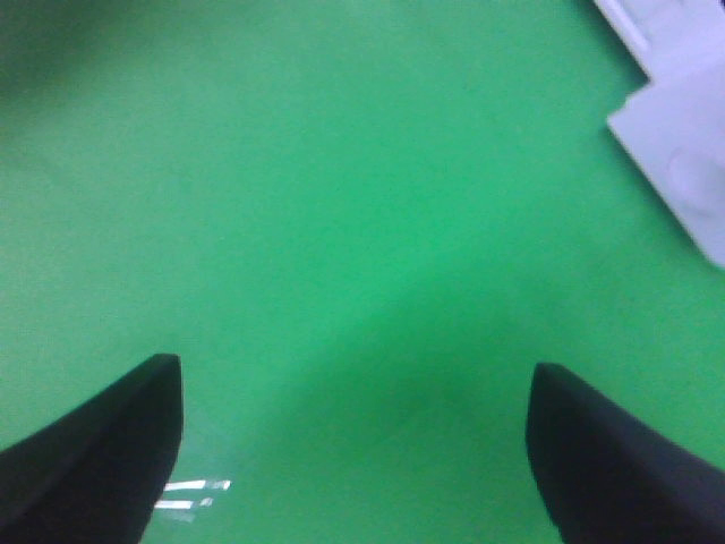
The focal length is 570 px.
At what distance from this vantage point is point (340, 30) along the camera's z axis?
0.273m

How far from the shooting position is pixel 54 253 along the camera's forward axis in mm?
247

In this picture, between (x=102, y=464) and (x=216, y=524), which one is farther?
(x=216, y=524)

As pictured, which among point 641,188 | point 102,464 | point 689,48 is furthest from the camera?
point 641,188

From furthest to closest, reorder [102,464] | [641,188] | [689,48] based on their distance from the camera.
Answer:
1. [641,188]
2. [689,48]
3. [102,464]

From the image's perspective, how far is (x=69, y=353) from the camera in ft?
0.797

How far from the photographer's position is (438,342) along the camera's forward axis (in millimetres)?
266

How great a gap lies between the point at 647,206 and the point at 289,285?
18.3 cm

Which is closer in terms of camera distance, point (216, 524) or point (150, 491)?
point (150, 491)

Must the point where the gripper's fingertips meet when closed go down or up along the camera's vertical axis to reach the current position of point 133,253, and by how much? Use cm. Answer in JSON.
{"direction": "up", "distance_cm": 3.0}

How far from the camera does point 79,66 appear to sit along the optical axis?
0.255m

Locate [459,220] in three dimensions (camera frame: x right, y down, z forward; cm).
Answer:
(4.6, -1.5, 27.2)

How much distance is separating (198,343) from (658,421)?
0.223 m

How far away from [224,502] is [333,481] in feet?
0.157

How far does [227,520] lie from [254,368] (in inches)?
2.58

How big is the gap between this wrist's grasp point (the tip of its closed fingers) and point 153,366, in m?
0.043

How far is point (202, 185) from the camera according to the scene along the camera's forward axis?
256mm

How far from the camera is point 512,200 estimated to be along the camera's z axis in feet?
0.911

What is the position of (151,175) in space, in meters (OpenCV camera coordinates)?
(-0.094, -0.034, 0.253)

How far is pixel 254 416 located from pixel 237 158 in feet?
0.381

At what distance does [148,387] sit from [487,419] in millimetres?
202

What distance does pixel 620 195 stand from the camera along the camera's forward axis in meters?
0.286

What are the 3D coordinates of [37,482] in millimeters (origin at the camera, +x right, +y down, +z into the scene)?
(-39, 28, 69)

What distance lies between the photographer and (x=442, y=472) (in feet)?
0.860

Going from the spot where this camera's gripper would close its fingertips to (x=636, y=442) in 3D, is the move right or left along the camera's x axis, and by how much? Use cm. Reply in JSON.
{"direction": "right", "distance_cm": 4.1}

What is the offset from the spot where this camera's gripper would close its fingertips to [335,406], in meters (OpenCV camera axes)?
(-0.013, 0.039, 0.137)

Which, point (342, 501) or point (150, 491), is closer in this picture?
point (150, 491)
